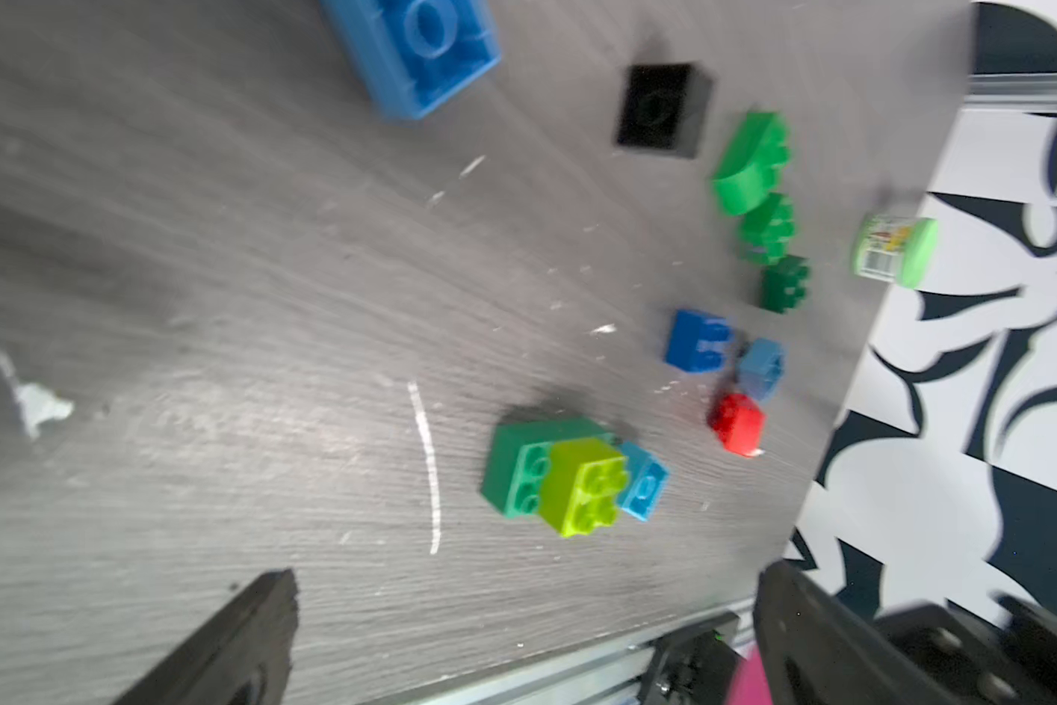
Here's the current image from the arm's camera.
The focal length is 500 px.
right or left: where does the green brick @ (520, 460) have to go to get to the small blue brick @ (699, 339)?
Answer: right
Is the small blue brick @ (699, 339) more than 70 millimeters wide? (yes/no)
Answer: no
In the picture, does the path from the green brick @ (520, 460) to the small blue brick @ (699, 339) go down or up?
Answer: up
